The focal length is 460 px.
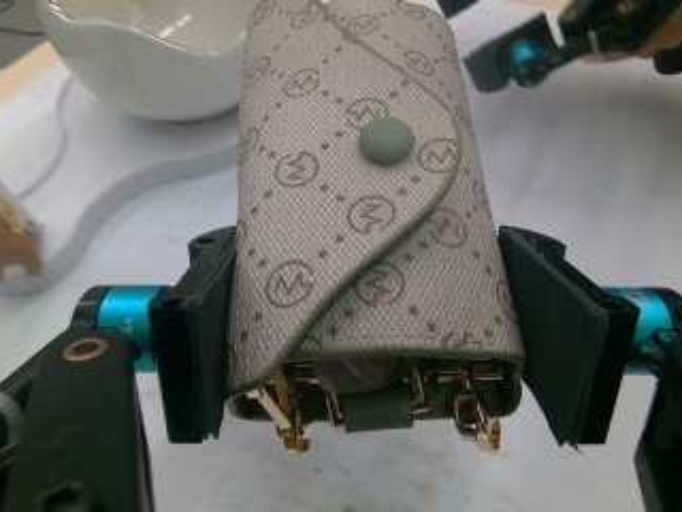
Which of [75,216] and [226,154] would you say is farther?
[226,154]

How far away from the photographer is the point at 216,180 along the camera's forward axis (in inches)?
10.52

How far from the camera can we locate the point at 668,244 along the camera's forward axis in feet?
0.74

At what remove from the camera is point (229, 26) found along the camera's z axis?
0.939 ft

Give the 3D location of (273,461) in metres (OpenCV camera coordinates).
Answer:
(-0.026, 0.079, 0.177)

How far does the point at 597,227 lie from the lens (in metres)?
0.23

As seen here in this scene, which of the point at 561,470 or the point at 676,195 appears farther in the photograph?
the point at 676,195

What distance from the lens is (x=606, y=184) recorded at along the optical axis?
0.25 metres

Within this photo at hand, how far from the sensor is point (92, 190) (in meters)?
0.25

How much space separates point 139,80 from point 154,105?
1.9cm

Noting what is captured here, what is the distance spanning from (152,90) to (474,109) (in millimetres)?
190

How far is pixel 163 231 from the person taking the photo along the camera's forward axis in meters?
0.25

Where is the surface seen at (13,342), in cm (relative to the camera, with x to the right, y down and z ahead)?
(-15.4, 4.0, 21.2)

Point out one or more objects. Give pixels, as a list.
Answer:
- grey key pouch (359, 193)

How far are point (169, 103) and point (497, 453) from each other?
0.750 ft

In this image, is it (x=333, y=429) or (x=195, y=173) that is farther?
(x=195, y=173)

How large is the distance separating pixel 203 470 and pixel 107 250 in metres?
0.13

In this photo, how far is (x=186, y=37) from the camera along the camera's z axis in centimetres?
28.5
